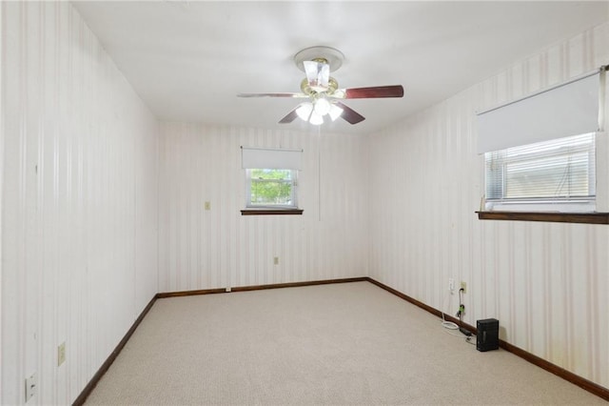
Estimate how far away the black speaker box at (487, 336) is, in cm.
244.9
